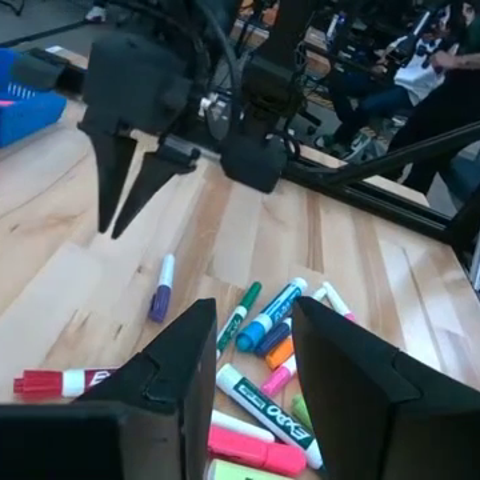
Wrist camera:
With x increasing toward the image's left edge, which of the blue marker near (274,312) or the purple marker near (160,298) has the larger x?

the purple marker

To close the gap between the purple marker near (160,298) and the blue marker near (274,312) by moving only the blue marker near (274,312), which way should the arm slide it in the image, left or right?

left

